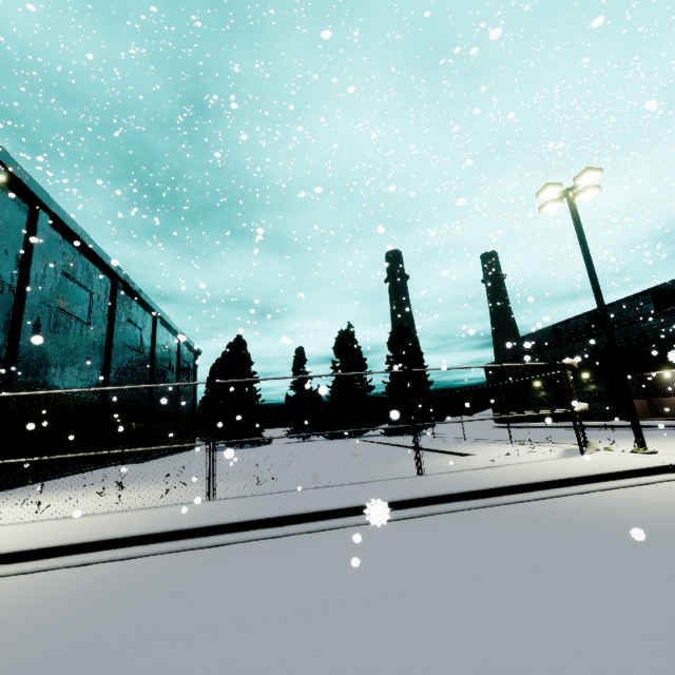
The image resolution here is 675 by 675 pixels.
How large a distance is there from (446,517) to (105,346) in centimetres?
2969

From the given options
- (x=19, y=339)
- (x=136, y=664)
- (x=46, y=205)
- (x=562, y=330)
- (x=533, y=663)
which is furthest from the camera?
(x=562, y=330)

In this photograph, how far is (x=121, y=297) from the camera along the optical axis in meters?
30.7

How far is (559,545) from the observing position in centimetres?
462

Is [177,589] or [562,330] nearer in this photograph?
[177,589]

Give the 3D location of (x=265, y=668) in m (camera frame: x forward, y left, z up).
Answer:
(2.71, 0.58, -2.66)

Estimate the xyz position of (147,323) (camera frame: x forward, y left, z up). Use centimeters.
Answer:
(3662, 2066, 155)

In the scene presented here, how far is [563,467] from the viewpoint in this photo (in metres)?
8.83

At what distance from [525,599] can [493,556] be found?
111 cm

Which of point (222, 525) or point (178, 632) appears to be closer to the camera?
point (178, 632)

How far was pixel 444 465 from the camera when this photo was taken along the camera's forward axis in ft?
35.8

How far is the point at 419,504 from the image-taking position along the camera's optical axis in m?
6.89

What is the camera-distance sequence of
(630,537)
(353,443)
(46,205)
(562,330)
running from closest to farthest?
(630,537)
(46,205)
(353,443)
(562,330)

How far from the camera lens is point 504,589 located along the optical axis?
360 cm

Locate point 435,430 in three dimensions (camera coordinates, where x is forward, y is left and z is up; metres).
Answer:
(45.75, -13.22, -12.65)

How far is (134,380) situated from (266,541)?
32.7 m

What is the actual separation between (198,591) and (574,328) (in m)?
41.5

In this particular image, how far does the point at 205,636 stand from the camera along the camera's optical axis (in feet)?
10.5

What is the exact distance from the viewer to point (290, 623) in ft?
10.8

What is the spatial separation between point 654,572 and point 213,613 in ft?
15.8

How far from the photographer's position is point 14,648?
10.8ft

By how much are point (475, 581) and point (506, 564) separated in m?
0.66

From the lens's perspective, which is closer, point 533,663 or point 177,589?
point 533,663
